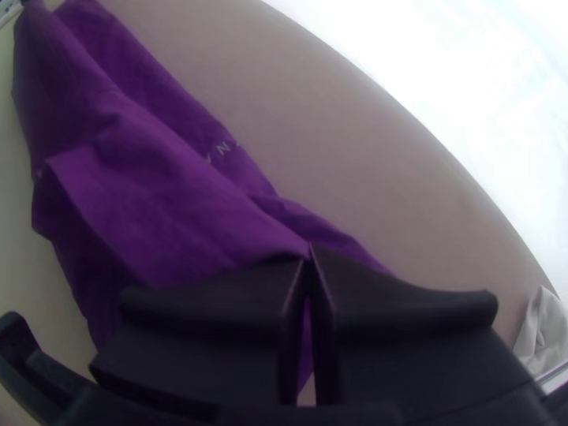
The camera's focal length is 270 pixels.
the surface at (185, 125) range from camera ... 21.3 centimeters
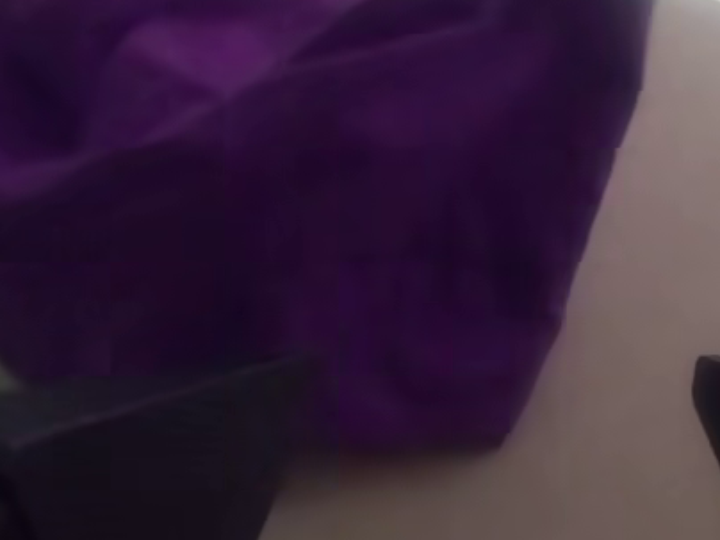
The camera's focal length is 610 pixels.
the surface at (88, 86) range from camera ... 26.2 centimeters
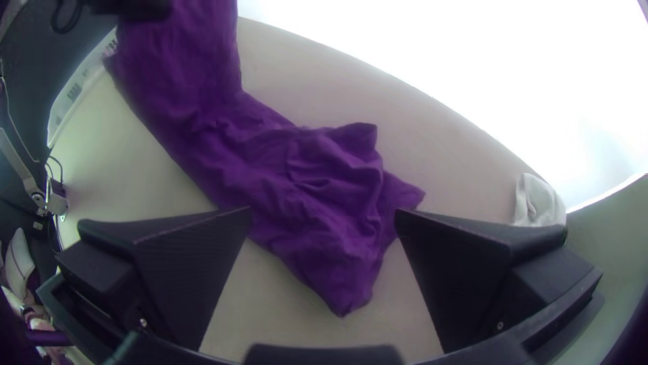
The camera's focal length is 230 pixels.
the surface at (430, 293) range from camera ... 6.9 centimeters
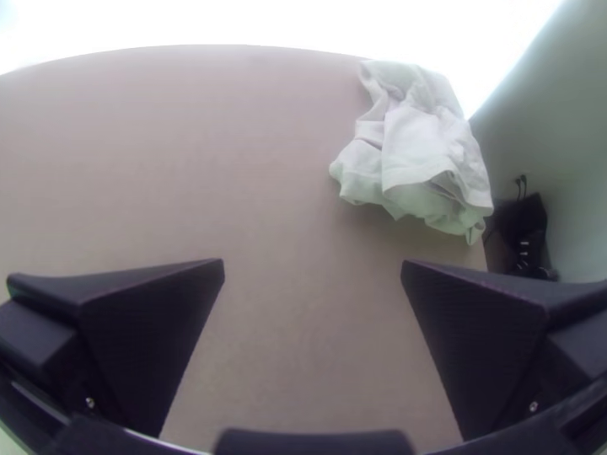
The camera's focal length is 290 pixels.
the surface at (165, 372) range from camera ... 7.0 centimeters
